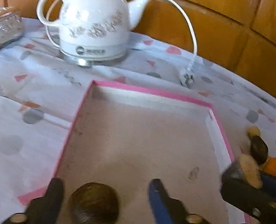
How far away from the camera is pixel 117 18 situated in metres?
0.316

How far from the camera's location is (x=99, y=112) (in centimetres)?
24.7

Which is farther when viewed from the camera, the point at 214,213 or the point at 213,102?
the point at 213,102

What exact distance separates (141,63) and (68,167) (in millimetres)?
294

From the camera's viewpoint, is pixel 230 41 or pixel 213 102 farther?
pixel 230 41

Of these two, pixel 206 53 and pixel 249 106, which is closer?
pixel 249 106

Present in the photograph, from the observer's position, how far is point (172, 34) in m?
0.458

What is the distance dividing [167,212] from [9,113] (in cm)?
23.8

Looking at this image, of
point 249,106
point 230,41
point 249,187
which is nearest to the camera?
point 249,187

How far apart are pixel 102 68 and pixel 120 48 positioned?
0.069 metres

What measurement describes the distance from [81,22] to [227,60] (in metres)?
0.379

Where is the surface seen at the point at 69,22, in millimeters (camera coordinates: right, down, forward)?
(-120, -171, 305)

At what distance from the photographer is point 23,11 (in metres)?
0.485

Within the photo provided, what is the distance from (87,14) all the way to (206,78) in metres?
0.303

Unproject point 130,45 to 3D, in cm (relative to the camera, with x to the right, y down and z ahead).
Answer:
(-1.4, -16.9, 45.3)

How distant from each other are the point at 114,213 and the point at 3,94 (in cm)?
25.0

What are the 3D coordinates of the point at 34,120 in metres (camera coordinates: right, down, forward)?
(-0.132, 0.009, 0.214)

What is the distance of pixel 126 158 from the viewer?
7.86 inches

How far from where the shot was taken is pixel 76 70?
12.63 inches

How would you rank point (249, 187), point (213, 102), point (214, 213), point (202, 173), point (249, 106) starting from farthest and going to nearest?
1. point (249, 106)
2. point (213, 102)
3. point (202, 173)
4. point (214, 213)
5. point (249, 187)

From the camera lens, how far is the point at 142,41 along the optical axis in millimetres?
447

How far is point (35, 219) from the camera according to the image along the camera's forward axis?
0.220 ft

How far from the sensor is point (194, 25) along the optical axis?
0.430 metres
